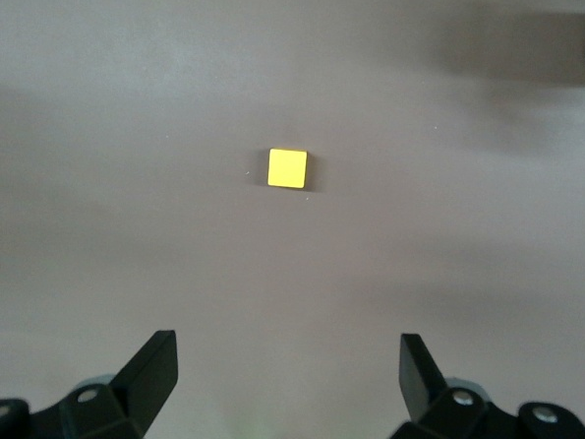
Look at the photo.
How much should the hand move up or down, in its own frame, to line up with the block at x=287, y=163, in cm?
Up: 7.3 cm

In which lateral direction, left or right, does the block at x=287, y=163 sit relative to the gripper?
Left

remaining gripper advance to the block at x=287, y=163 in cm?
Approx. 37.2 cm

